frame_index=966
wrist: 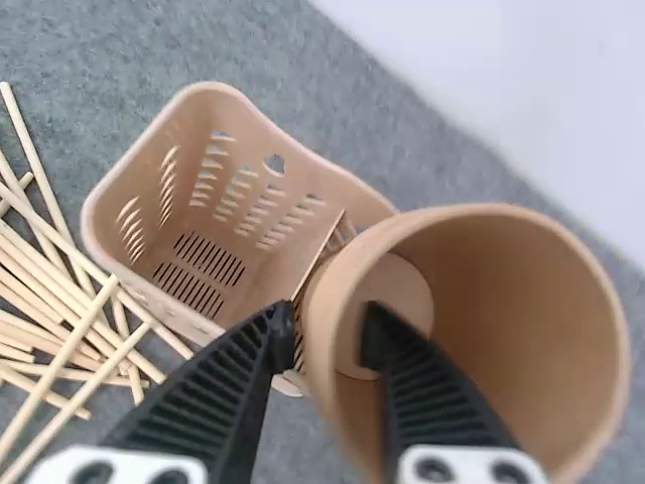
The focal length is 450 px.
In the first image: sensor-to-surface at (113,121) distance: 30 cm
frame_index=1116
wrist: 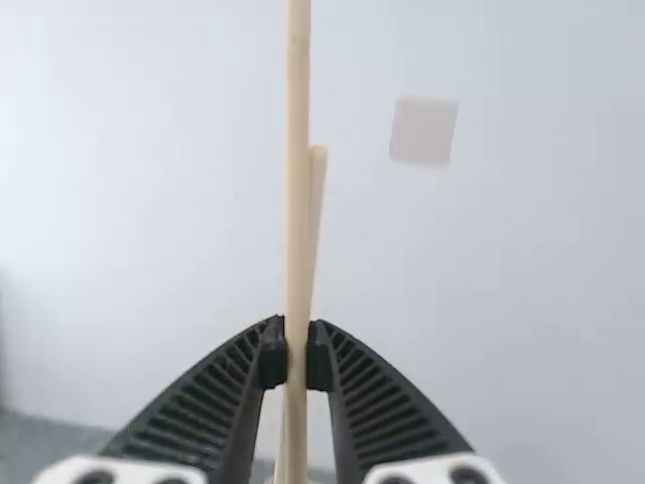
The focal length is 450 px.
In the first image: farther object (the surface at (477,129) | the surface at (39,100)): The surface at (477,129)
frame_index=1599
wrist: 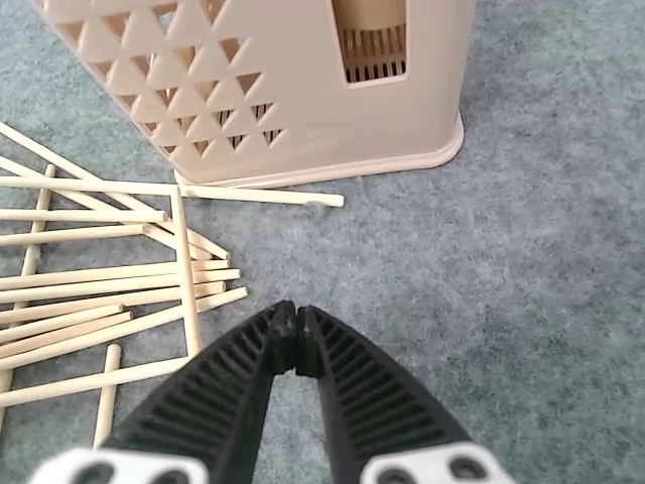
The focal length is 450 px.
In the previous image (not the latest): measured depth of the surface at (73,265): 54 cm
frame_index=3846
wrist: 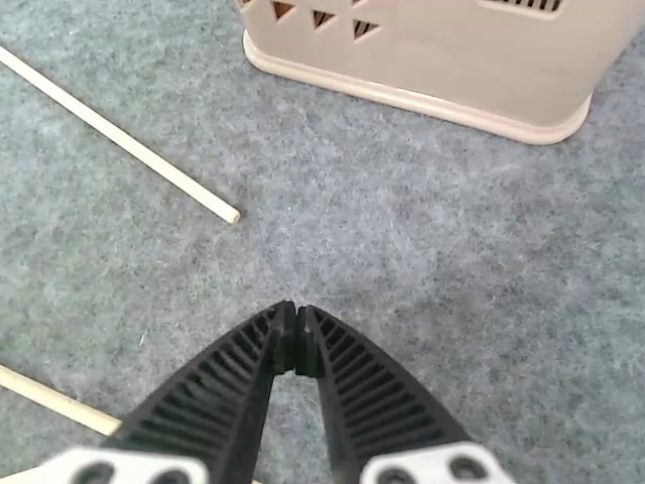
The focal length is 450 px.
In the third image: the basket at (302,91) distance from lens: 17 cm
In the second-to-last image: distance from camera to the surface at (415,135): 20 cm
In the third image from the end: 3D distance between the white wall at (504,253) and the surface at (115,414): 50 cm
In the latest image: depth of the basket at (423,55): 16 cm
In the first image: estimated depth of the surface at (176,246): 29 cm
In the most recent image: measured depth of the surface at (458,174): 17 cm
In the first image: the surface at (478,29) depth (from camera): 34 cm
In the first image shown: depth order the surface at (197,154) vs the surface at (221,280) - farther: The surface at (221,280)
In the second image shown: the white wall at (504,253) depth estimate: 44 cm
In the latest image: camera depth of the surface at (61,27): 22 cm
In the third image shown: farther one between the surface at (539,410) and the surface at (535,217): The surface at (535,217)
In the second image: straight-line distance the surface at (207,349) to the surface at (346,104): 32 cm
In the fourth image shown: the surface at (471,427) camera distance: 15 cm
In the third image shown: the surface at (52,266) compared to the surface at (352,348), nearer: The surface at (352,348)
